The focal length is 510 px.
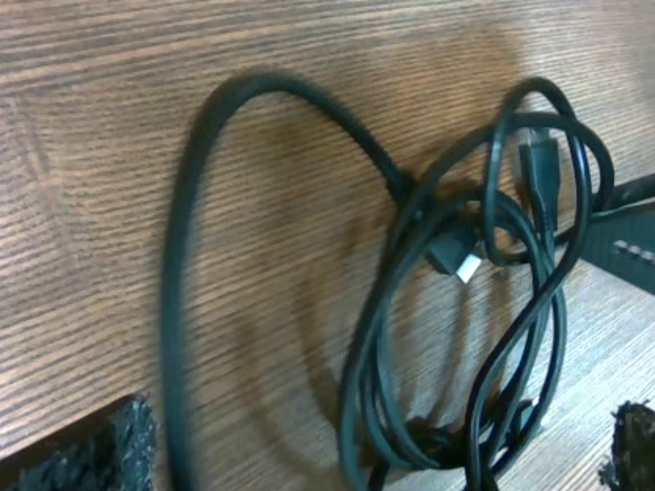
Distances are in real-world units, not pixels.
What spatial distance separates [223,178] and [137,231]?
0.028 metres

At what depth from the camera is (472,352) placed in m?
0.211

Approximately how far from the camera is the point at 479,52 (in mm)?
198

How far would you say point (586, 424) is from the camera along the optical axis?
0.859 feet

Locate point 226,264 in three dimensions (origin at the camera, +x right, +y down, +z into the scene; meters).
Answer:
(-0.029, 0.006, 0.155)

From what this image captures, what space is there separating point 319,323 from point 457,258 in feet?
0.200

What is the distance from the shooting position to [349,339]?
0.179 m

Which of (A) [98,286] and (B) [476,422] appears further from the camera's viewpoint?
(B) [476,422]

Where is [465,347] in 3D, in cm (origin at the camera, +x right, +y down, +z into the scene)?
(5.8, 4.3, 20.8)

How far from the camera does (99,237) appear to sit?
13.8cm

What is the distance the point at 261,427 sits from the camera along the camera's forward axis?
165mm

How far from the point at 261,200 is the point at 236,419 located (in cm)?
6.8

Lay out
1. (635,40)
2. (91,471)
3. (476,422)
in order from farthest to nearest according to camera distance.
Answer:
(635,40) > (476,422) > (91,471)

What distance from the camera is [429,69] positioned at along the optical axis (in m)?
0.186

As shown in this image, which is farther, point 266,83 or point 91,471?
point 266,83

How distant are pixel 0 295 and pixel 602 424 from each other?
0.284 metres

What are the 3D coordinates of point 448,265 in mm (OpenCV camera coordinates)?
(47, 8, 192)

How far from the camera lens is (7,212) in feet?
0.420

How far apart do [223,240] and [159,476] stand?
6.9 cm

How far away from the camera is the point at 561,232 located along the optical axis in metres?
0.233

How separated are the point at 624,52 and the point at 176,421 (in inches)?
10.61

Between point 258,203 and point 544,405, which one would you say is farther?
point 544,405

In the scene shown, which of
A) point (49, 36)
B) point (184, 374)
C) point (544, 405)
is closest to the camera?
point (49, 36)
